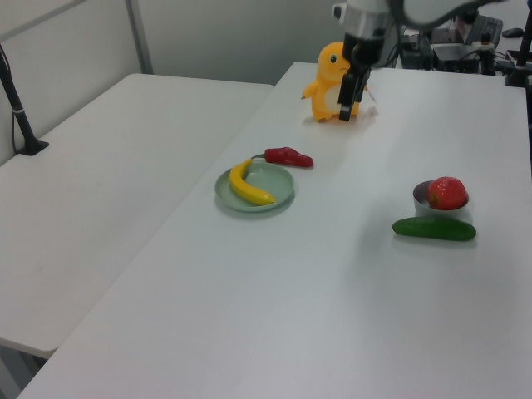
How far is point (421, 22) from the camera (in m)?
0.804
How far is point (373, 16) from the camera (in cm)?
90.1
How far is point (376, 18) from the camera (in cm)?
90.4
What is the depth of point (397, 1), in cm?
80.6
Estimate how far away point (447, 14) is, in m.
0.794
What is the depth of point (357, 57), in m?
0.960
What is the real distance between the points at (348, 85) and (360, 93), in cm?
13.2
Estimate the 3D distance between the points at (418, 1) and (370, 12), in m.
0.133
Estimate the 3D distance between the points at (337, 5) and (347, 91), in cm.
17.0
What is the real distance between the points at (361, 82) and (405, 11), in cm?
20.8
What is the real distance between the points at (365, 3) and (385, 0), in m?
0.035
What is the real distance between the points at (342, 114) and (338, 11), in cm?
19.7
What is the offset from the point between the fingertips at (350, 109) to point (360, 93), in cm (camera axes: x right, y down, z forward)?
2.4, -3.7, 1.8
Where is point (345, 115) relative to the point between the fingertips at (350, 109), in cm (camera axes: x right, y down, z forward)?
-1.8, 2.2, -5.1
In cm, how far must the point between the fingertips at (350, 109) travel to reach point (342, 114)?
5.9
